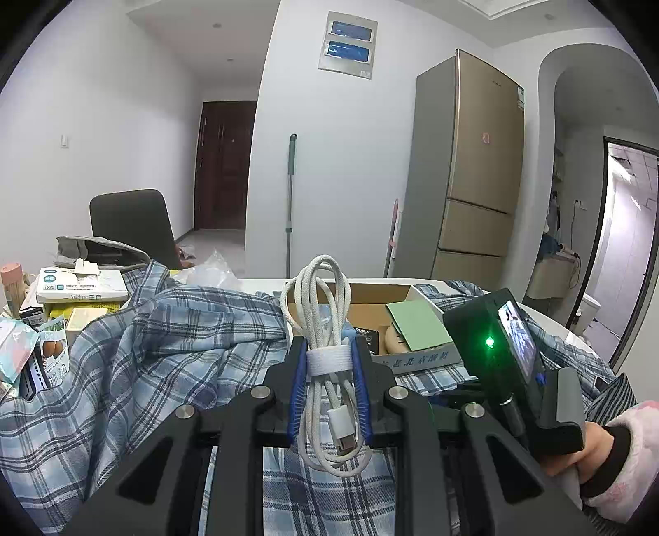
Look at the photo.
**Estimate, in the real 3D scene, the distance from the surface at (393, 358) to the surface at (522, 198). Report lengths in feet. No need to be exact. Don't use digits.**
Five feet.

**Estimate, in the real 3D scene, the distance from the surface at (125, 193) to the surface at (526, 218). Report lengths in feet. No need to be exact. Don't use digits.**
Seven feet.

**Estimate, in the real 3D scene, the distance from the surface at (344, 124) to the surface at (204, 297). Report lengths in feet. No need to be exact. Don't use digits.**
Four feet.

